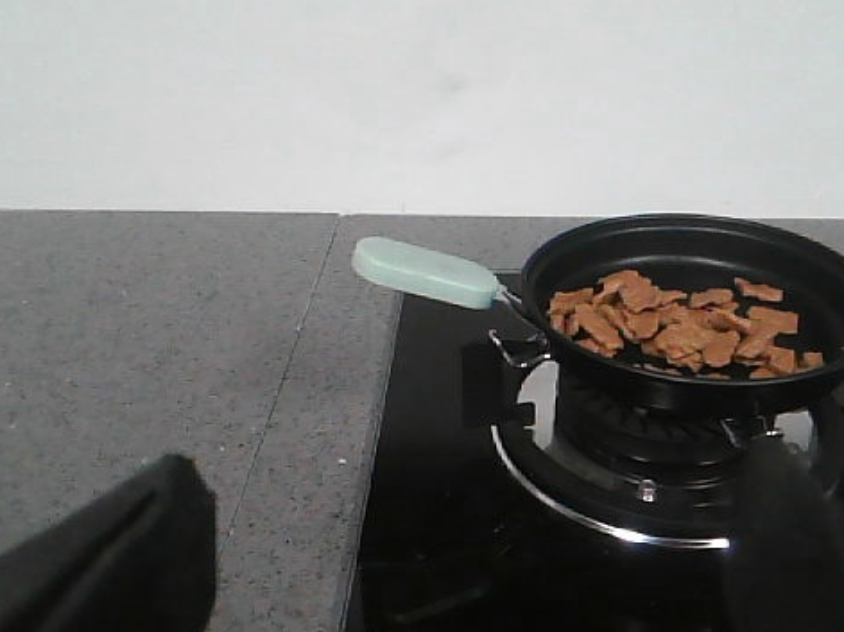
Q: Which image half, right or left, should the arm drop a lid in so it is on the other side from the part of the frying pan at pixel (690,253)?
A: left
Q: If you cut the photo in half but wanted to keep the part of the frying pan at pixel (690,253), which half would you keep, left or right?
A: right
